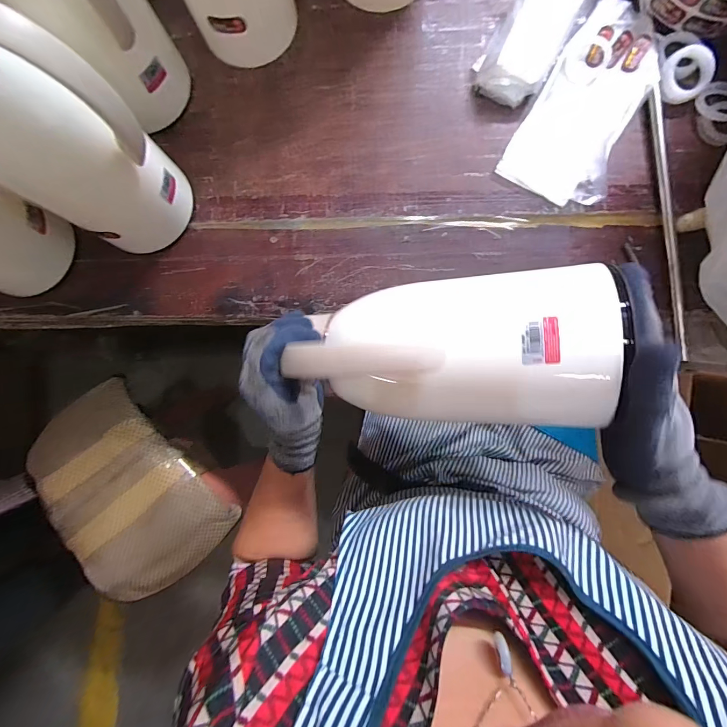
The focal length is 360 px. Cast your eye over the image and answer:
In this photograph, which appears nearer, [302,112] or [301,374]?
[301,374]

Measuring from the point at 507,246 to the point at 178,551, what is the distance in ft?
2.462

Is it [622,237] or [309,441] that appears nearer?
[309,441]

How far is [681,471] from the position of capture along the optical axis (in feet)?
0.807

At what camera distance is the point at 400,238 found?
0.473 metres

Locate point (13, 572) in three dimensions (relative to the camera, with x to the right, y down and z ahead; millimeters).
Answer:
(-692, 414, 707)

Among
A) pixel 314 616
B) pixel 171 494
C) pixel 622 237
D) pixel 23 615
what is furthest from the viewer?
pixel 23 615

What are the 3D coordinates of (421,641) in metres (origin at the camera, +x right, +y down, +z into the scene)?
(0.036, 0.174, 0.224)

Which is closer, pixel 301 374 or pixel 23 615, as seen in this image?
pixel 301 374

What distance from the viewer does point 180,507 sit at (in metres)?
0.660

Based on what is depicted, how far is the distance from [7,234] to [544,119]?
0.669 m

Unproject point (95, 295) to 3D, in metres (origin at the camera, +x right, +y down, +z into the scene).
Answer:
(-0.357, -0.091, 0.478)

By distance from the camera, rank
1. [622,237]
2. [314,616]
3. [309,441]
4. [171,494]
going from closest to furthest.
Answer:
[314,616] → [309,441] → [622,237] → [171,494]

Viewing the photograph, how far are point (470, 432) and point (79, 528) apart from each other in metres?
0.704

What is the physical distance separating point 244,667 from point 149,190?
0.452 m

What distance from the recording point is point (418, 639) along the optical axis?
0.737 feet

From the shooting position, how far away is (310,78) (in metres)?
0.488

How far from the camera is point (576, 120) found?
0.472m

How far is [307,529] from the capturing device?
40.4 centimetres

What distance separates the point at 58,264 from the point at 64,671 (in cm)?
96.9

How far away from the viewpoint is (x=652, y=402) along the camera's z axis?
0.238 metres

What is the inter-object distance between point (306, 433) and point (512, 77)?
0.500m

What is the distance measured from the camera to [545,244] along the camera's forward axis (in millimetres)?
471
